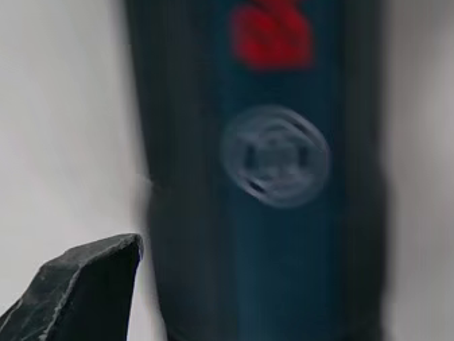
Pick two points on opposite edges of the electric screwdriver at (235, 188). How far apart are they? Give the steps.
Actual size: about 3.7 cm
Edge pixels: (152, 189), (385, 188)
Size in the image = sqrt((385 - 152)^2 + (189 - 188)^2) = 233 px
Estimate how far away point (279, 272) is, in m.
0.075
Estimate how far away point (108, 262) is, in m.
0.083
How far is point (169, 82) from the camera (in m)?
0.069
